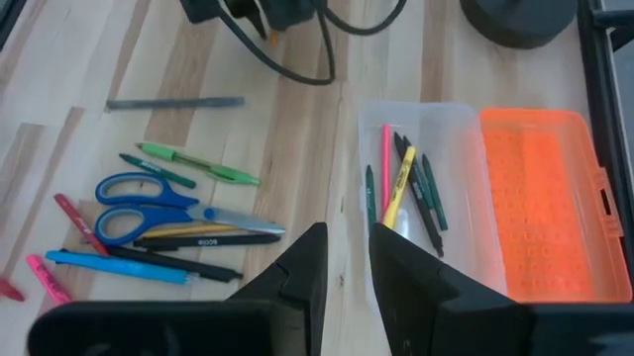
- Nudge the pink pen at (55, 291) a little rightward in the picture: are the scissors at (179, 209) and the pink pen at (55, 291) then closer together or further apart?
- Closer together
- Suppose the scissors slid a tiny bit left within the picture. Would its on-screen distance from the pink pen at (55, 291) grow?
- No
